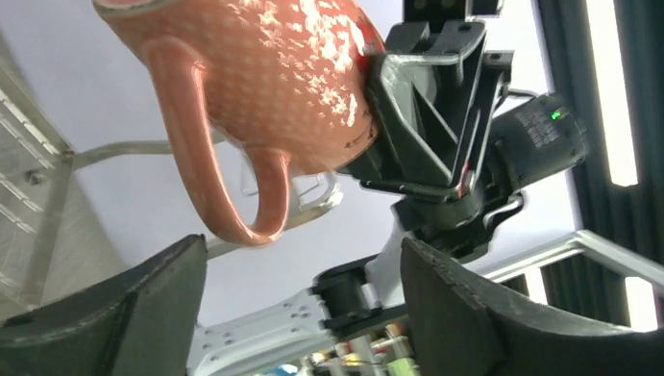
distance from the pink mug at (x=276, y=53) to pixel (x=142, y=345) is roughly 0.09 m
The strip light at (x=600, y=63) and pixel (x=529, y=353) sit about 2.71 m from each other.
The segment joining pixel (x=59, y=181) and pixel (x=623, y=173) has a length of 2.80 m.
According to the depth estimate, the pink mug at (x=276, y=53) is 0.13 m from the camera.
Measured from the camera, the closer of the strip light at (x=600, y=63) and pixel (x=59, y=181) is pixel (x=59, y=181).
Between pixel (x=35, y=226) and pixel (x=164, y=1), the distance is 0.53 m.
